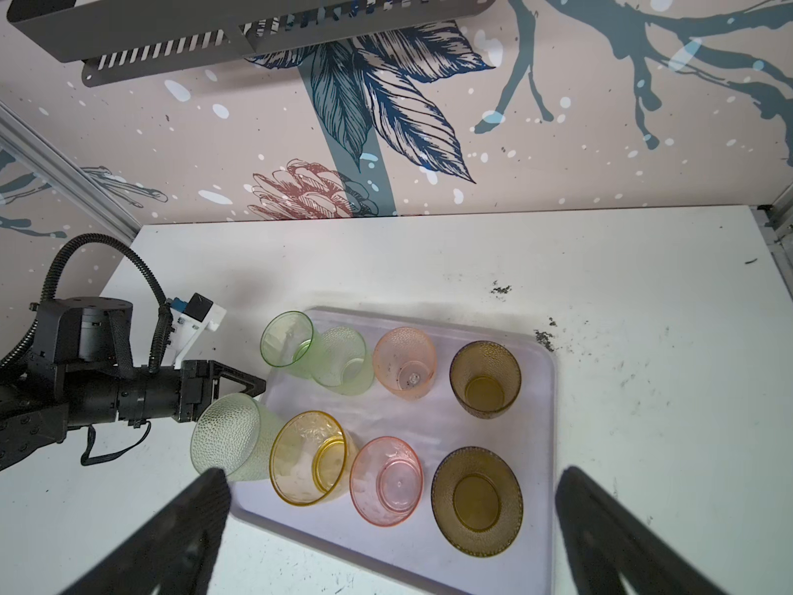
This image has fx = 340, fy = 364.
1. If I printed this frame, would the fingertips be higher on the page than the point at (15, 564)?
yes
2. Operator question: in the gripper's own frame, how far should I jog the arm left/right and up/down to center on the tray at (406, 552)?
1.6 centimeters right, 30.8 centimeters down
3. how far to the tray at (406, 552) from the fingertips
33.9 centimeters
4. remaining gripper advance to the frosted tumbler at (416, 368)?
30.0 centimeters
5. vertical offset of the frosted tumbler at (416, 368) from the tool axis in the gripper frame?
20.4 centimeters down
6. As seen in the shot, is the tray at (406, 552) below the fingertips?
yes
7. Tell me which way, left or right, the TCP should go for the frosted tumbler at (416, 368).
right
